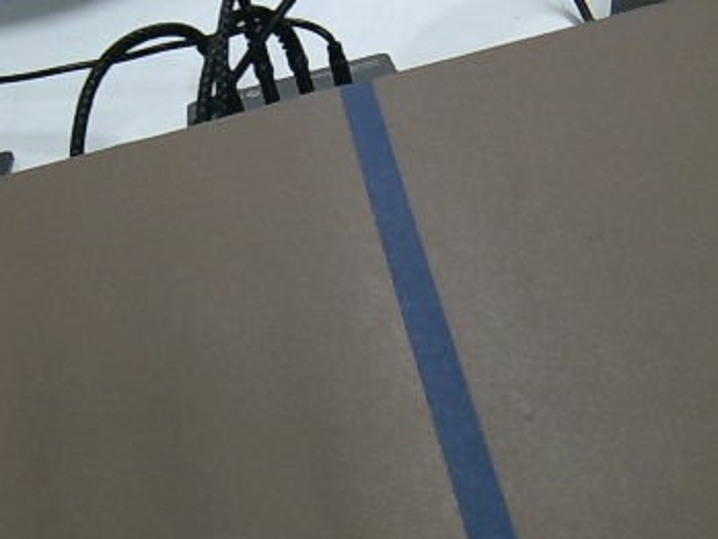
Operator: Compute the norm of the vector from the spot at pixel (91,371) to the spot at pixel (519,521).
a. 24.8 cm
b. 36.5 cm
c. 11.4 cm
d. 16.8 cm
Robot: c. 11.4 cm
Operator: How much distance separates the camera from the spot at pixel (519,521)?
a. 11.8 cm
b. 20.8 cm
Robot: b. 20.8 cm
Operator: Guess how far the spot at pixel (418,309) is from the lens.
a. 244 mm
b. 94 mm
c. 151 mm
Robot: a. 244 mm
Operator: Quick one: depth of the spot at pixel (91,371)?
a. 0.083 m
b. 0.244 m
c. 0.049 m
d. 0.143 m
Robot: b. 0.244 m
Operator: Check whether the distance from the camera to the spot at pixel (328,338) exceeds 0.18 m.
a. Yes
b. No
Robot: a. Yes
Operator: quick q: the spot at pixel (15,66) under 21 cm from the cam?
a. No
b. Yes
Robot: a. No
